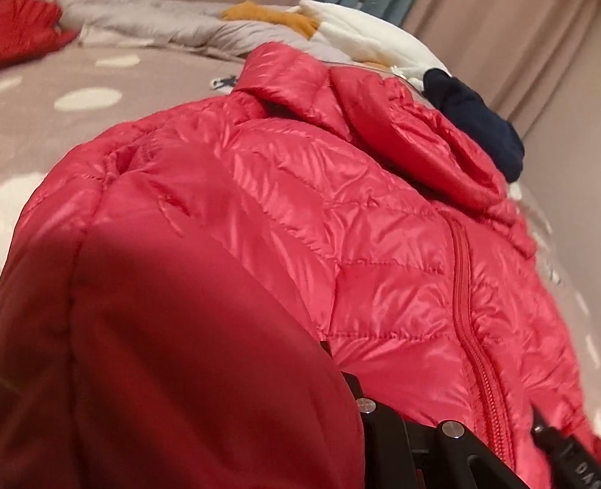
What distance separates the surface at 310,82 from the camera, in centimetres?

about 26.8 centimetres

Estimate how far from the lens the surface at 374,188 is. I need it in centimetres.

about 19.1 centimetres

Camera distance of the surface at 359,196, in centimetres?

about 18.1 centimetres

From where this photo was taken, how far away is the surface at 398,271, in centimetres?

about 14.7 centimetres

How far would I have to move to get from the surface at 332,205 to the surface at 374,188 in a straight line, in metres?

about 0.040 metres

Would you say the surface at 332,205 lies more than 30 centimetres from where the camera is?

no

